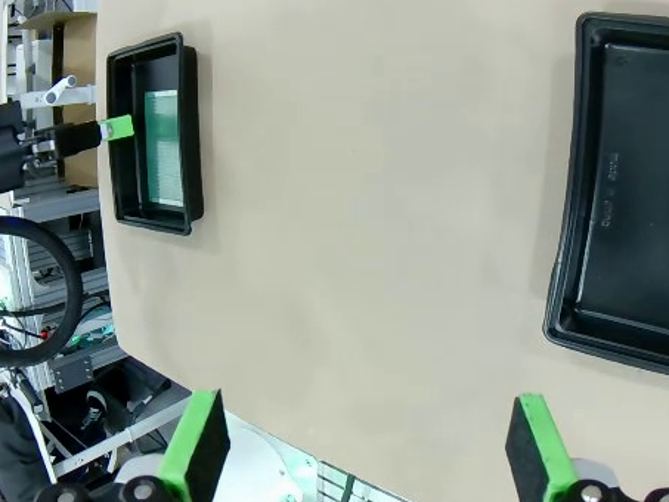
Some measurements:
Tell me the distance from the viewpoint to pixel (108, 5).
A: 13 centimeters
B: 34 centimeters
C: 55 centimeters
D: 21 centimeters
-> C
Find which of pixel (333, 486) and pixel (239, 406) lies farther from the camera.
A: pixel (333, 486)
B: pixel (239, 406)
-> A
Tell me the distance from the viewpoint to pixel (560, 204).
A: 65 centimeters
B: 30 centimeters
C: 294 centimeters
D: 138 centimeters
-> B
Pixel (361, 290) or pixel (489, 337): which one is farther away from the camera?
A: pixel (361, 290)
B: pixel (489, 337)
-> A
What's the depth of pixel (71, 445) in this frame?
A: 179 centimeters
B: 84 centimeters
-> A
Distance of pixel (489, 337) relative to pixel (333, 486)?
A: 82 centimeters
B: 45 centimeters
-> B
